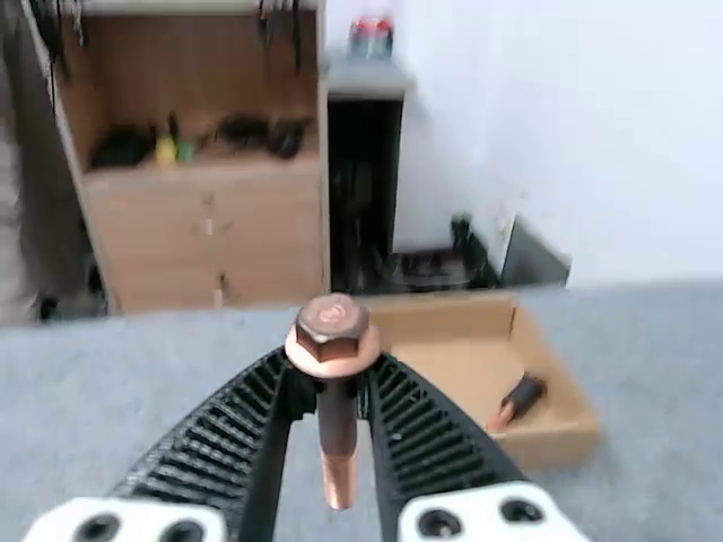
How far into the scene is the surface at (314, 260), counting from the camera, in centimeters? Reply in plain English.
The range from the camera to the surface at (314, 260) is 120.1 cm.
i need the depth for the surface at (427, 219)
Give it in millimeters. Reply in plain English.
The distance between the lens and the surface at (427, 219) is 1623 mm.
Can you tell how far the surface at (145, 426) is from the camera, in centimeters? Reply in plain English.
The surface at (145, 426) lies at roughly 40.4 cm from the camera.
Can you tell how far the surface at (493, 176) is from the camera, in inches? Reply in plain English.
The z-distance from the camera to the surface at (493, 176) is 54.8 in.
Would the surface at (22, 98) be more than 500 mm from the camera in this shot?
yep
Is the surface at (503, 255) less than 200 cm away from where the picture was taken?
yep
